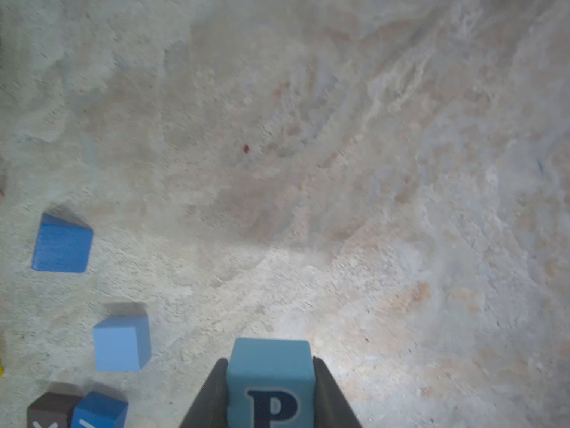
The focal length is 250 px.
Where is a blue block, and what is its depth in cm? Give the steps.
Location: (271, 373)
Edges: (227, 387), (314, 387)
Span in pixels = 314 − 227 = 87 px
Actual span ≈ 2.6 cm
Distance from the camera = focal length × actual span / span in pixels = 250 × 2.6 / 87 = 7.5 cm
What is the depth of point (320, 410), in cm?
7.2
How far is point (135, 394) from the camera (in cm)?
17.9
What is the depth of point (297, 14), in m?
0.15
